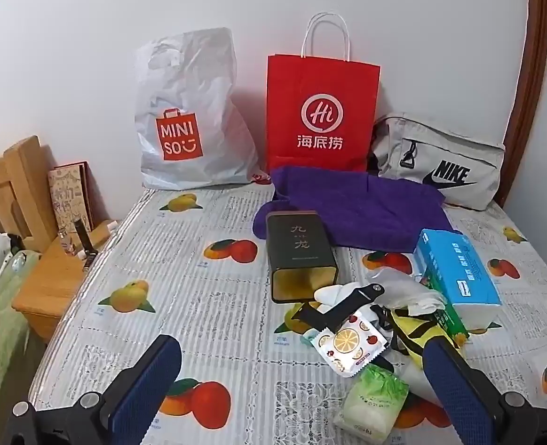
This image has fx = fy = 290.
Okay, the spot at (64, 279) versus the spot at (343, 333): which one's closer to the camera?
the spot at (343, 333)
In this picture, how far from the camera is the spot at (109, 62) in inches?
around 23.1 inches
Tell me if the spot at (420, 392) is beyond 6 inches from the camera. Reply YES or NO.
YES
